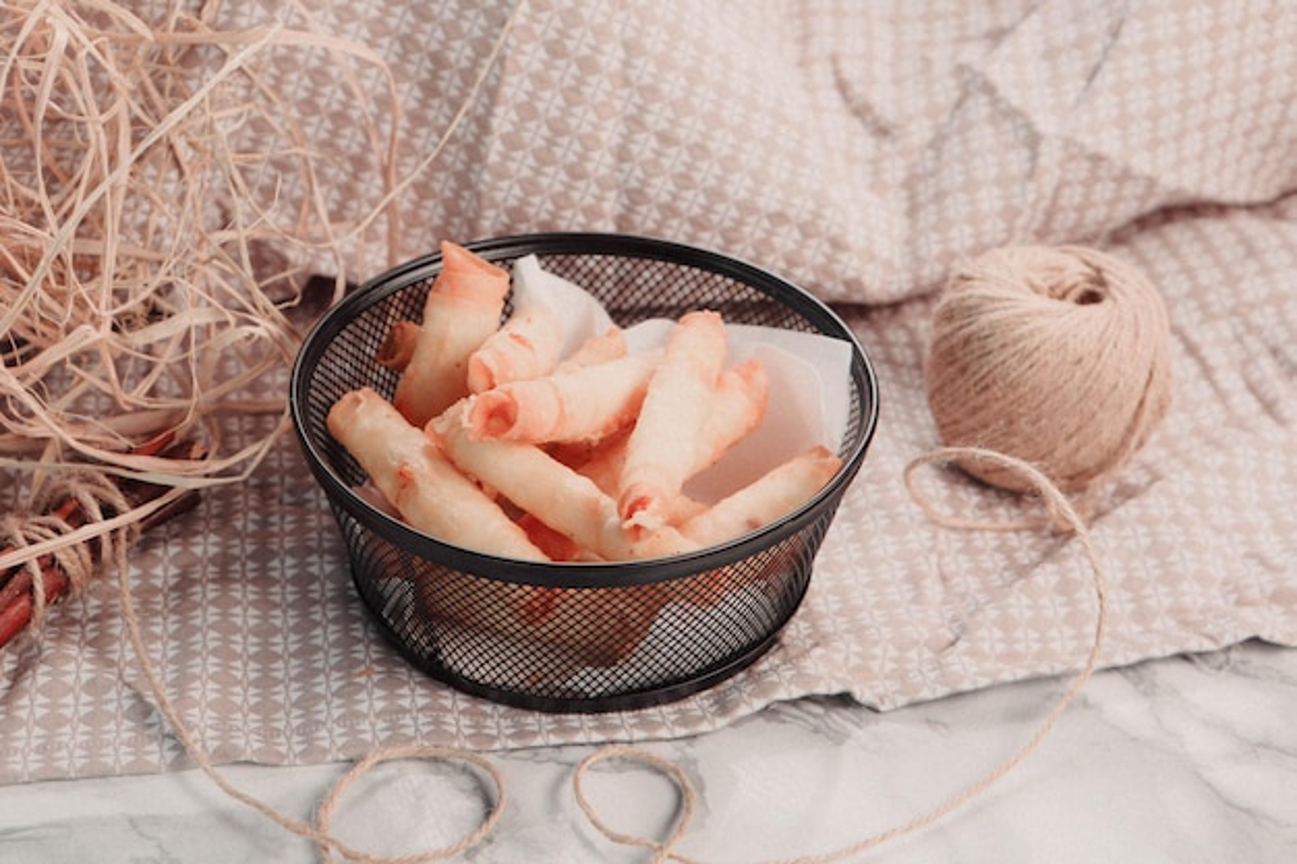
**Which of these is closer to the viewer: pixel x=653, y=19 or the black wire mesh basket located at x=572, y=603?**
That would be the black wire mesh basket located at x=572, y=603.

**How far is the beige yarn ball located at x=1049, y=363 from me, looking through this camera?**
I'd estimate 0.829m.

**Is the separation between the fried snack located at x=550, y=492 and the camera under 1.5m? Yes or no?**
yes

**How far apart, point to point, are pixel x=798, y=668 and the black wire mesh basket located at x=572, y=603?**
0.092m

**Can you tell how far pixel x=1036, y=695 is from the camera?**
Pixel x=1036, y=695 sits about 0.775m away.

